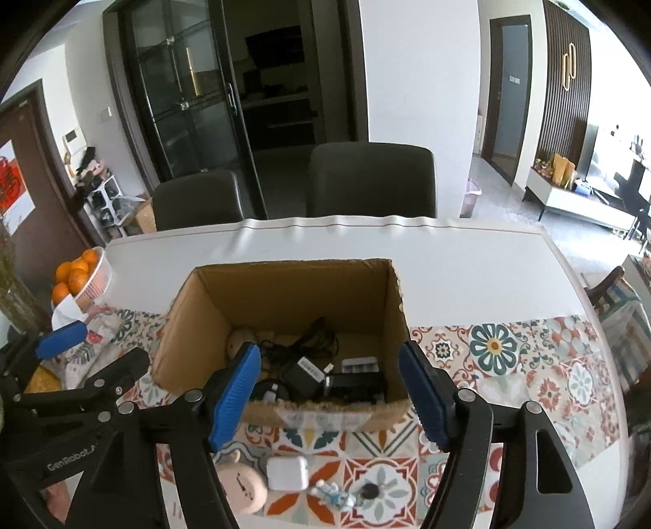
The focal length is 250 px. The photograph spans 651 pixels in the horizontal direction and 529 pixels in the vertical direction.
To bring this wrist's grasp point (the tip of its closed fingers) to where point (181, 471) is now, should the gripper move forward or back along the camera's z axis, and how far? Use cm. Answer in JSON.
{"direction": "back", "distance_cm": 8.6}

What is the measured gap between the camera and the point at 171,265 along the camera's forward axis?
1.734ft

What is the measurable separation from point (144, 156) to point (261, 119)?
194.7 cm

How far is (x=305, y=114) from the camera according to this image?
266.6cm

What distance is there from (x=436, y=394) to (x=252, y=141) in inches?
142.39

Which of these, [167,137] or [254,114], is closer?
[167,137]

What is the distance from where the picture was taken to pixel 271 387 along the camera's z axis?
0.282m

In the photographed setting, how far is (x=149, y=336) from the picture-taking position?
393 millimetres

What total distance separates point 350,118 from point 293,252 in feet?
3.551

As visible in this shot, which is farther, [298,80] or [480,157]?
[480,157]

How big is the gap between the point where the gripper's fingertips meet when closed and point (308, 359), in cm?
19.6

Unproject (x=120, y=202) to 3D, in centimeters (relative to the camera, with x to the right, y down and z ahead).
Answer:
(-160.0, -59.7, 135.8)

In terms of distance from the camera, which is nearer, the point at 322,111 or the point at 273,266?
the point at 273,266

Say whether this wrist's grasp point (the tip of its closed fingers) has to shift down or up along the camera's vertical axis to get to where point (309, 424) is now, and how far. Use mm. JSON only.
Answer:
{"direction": "down", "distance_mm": 111}

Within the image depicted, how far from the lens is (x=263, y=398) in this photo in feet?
0.892

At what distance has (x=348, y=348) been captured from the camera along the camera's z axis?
0.340m

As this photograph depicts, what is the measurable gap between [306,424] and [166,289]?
44.4 cm

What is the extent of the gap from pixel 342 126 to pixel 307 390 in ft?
4.735

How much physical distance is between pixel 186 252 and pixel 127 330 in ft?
0.814

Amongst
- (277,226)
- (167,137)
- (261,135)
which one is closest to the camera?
(277,226)

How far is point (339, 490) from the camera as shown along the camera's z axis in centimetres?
21.9

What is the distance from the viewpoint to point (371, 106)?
3.340 ft

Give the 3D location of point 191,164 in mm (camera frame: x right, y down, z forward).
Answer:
(-968, -816, 1435)

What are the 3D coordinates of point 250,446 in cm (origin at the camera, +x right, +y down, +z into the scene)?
(-10.2, 21.7, 26.5)

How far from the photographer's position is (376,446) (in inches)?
10.06

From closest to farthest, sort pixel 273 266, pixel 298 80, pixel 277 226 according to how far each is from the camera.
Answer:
pixel 273 266
pixel 277 226
pixel 298 80

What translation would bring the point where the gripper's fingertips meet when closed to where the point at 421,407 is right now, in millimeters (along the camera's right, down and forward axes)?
(34, 12, -47)
